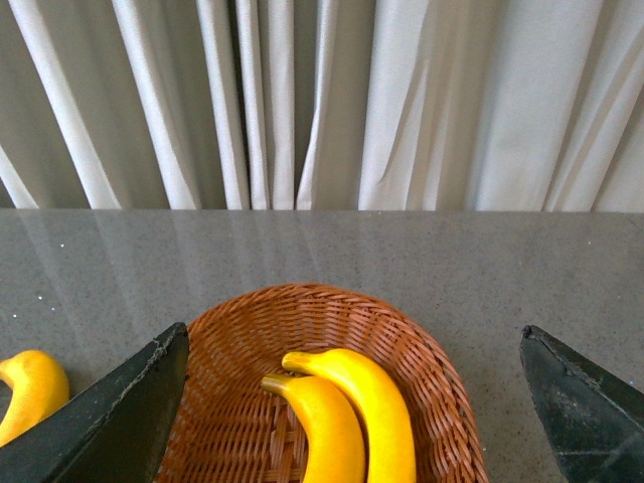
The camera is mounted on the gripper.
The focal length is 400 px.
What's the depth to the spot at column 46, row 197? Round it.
66 cm

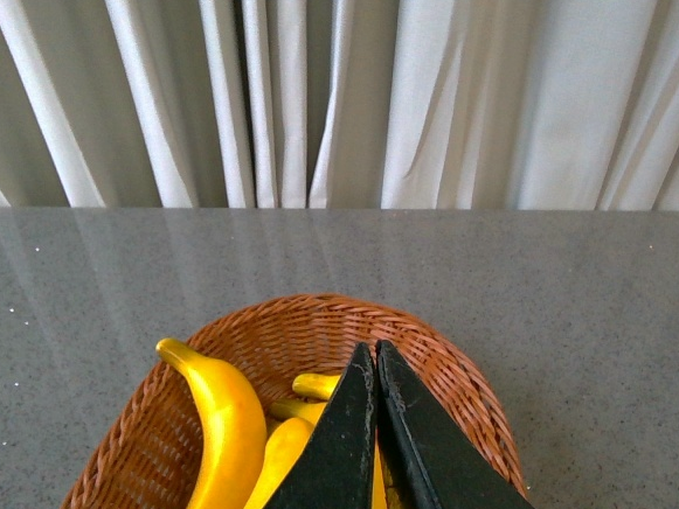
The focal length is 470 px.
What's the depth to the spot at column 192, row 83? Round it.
58 cm

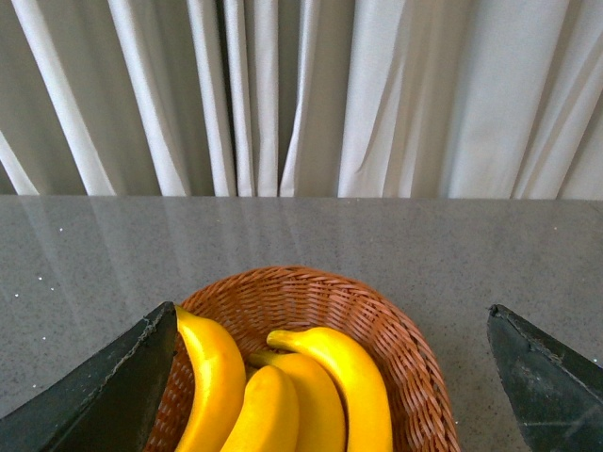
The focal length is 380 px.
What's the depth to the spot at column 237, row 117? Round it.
55 cm

